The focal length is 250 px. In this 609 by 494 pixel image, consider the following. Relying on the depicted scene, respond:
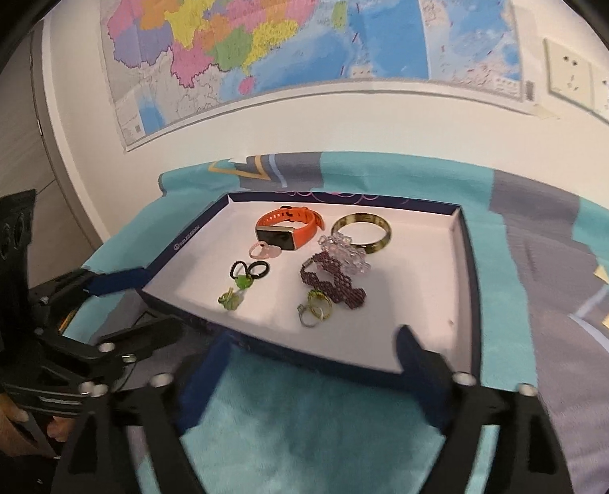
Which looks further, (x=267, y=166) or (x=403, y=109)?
(x=267, y=166)

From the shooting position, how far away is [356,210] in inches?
10.44

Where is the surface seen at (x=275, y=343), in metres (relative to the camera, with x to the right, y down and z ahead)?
(-0.017, 0.056, 0.133)

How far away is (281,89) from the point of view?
12.64 inches

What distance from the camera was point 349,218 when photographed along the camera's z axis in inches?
10.40

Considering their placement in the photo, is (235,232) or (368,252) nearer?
(368,252)

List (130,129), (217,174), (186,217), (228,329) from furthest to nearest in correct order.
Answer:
(130,129) → (217,174) → (186,217) → (228,329)

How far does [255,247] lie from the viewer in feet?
0.859

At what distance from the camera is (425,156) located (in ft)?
0.975

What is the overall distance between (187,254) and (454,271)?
0.925 feet

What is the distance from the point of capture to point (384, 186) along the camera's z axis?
329 mm

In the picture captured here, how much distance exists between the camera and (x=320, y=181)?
0.372 metres

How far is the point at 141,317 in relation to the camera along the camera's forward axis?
20.9 centimetres

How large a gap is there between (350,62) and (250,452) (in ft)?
1.361

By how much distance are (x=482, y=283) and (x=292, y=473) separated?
8.06 inches

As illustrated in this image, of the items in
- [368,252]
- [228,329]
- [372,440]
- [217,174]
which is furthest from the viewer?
[217,174]

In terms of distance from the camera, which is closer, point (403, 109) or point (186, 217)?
point (403, 109)

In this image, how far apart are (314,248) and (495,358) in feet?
0.622

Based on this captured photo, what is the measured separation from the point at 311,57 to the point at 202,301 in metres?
0.343

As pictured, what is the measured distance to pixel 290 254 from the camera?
24.3 centimetres

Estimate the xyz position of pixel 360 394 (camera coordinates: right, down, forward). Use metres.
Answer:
(0.034, 0.090, 0.127)

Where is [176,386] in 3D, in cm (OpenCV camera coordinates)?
(-4.3, 4.5, 6.4)

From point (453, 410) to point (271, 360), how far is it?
131 mm
